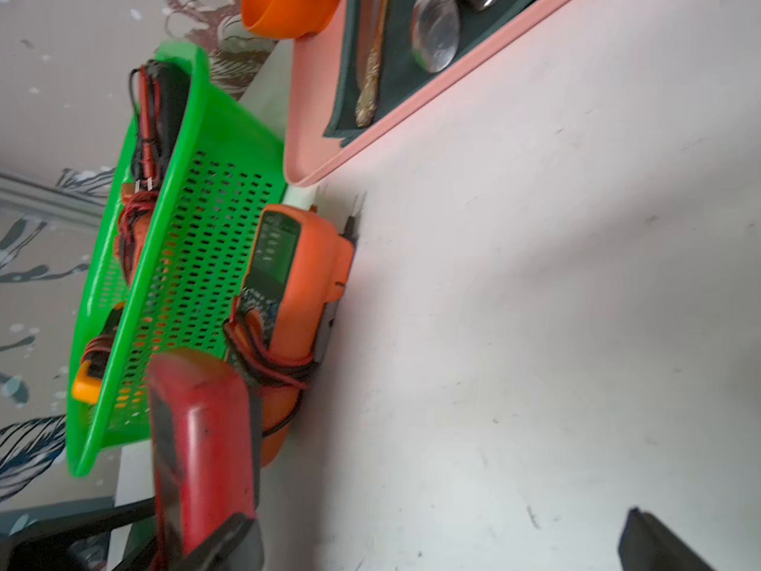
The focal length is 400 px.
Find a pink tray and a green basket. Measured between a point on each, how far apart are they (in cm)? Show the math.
Pink tray: pixel (313, 153), depth ≈ 35.2 cm
Green basket: pixel (227, 176), depth ≈ 33.9 cm
Offset across the image ≈ 7.3 cm
Depth offset = 35.2 - 33.9 = 1.3 cm
Total distance = √(offset across the image² + depth offset²) = √(7.3² + 1.3²) = 7.4 cm
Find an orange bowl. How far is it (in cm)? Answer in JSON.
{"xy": [290, 0], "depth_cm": 32.9}
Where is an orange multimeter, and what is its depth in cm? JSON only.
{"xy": [278, 327], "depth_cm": 26.0}
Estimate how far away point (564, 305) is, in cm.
17.5
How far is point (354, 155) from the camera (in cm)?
30.9
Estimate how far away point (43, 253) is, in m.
0.695
